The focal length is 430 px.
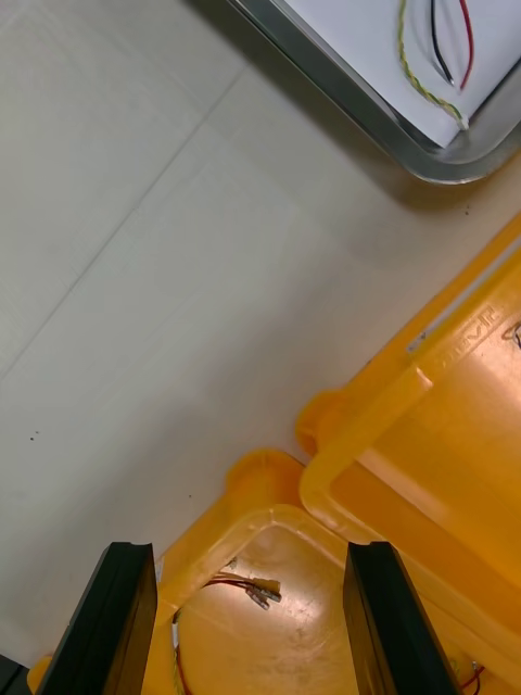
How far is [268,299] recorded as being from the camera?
0.251 m

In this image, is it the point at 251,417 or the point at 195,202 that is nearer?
the point at 195,202

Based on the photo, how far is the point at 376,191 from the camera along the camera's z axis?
234mm

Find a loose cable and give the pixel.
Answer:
[257, 591]

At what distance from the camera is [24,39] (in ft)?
0.674

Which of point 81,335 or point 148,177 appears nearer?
point 148,177

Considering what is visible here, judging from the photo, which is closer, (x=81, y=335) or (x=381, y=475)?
(x=81, y=335)

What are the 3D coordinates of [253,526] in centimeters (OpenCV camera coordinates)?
(0.1, 9.2, 21.9)

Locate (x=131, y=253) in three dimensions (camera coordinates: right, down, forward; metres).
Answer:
(-0.066, -0.052, 0.238)

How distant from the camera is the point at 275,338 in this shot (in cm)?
25.9

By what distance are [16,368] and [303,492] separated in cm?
18.2

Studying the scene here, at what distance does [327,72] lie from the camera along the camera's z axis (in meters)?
0.202

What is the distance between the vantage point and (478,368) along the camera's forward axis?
0.876 ft

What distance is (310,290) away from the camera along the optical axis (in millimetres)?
251

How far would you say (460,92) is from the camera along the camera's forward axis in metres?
0.218

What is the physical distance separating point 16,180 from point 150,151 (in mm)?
72

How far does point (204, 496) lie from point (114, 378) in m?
0.103

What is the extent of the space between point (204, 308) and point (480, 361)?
0.173 meters
